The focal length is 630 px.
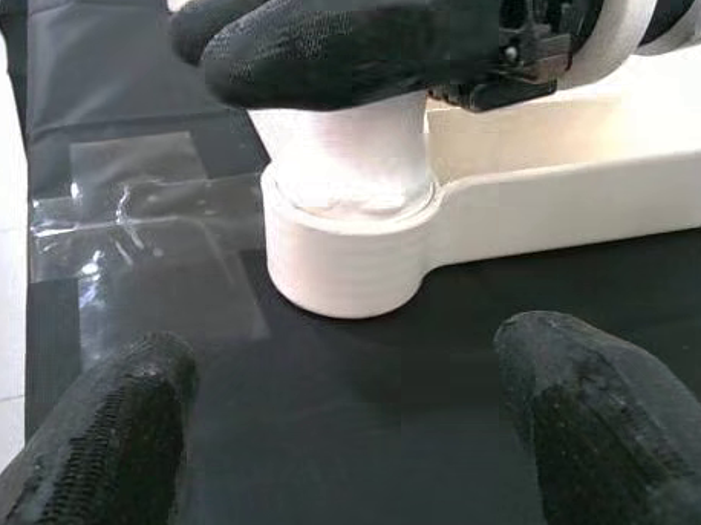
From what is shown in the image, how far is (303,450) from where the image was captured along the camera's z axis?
7.04 inches

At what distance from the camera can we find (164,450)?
81 millimetres

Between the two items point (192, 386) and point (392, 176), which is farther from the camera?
point (392, 176)

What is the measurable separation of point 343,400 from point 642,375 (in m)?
0.129

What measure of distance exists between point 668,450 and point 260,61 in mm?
96

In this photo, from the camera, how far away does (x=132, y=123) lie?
1.092 feet

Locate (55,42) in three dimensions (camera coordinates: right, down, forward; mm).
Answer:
(-206, -155, 420)

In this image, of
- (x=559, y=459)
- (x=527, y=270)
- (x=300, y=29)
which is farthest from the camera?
(x=527, y=270)

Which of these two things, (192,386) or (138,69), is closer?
(192,386)

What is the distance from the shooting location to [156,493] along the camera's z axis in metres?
0.077

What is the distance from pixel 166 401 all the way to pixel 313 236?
0.409 ft

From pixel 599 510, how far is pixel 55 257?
225 mm

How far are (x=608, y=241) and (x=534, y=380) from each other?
8.31 inches

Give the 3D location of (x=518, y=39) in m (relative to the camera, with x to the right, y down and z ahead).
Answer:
(0.037, -0.050, 0.141)

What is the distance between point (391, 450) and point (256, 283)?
0.087 metres

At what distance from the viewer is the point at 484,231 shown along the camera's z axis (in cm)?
24.1

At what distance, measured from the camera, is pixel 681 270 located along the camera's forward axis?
0.265 metres

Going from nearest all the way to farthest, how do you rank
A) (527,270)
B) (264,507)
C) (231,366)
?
(264,507) → (231,366) → (527,270)

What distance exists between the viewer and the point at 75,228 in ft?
0.835

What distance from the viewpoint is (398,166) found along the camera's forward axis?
0.650 ft

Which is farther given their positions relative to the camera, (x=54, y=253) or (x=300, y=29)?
(x=54, y=253)

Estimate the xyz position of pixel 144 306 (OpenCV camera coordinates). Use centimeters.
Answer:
(-7.5, 1.6, 22.1)

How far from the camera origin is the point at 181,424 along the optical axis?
0.294 feet
